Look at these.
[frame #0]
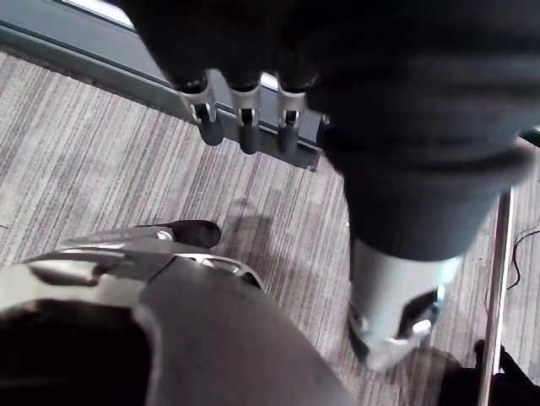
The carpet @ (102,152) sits five hundred thirty-eight millimetres from the camera.
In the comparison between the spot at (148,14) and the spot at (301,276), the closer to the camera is the spot at (148,14).
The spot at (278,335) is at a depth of one hundred twenty-three millimetres.
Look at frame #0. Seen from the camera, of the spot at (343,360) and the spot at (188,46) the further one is the spot at (343,360).
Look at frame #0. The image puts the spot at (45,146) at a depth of five hundred fifteen millimetres.
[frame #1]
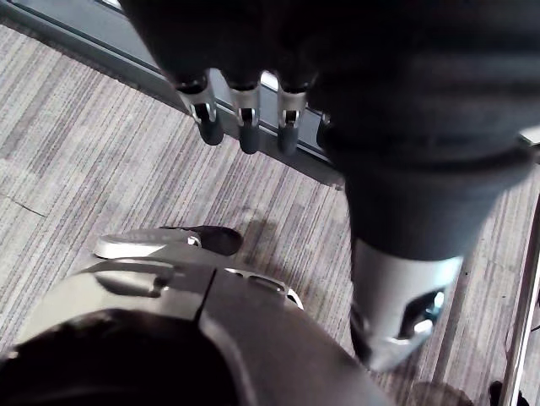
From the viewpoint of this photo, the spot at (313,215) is six hundred seventeen millimetres away.
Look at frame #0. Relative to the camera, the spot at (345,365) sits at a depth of five hundred ninety-nine millimetres.
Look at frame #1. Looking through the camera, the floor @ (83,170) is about five hundred thirty-nine millimetres away.
